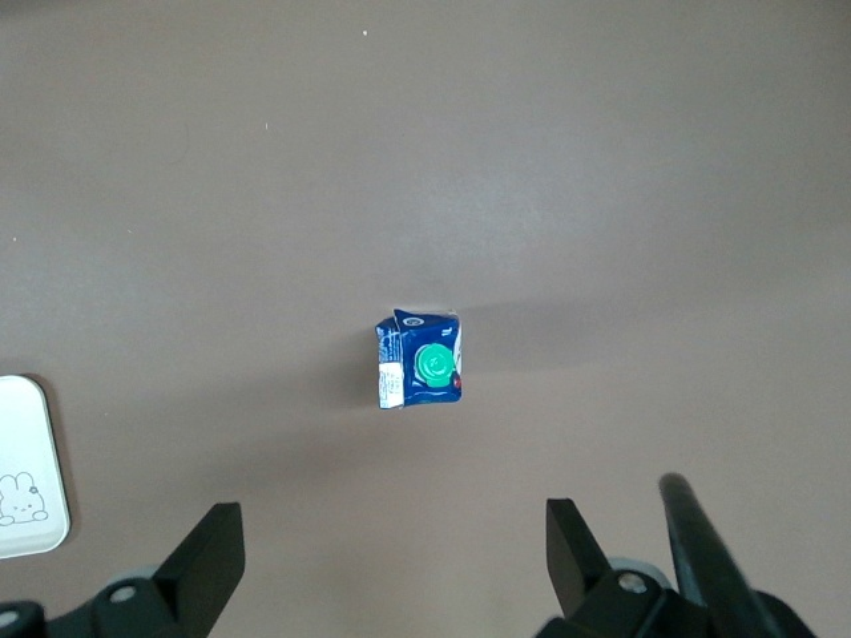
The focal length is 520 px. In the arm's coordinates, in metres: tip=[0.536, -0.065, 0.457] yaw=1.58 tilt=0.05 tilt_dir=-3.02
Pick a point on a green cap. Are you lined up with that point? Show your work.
Green cap: pixel (432, 359)
Going straight down, the gripper lands at: (414, 371)
Gap right in the image ≈ 0.015 m
Gap up in the image ≈ 0.010 m
Image right, in the arm's axes = (cos(yaw), sin(yaw)) = (cos(1.58), sin(1.58)) = (-0.009, 1.000)
Image up, in the arm's axes = (-sin(yaw), cos(yaw)) = (-1.000, -0.009)
Move = gap right · image right + gap up · image up = 0.015 · (-0.009, 1.000) + 0.010 · (-1.000, -0.009) = (-0.010, 0.015) m
Goal = tip + move = (0.536, -0.065) + (-0.010, 0.015) = (0.526, -0.050) m
Length of the move = √((-0.010)² + 0.015²) = 0.018 m
Lined up (within 0.02 m)? 0.018 < 0.02, so yes
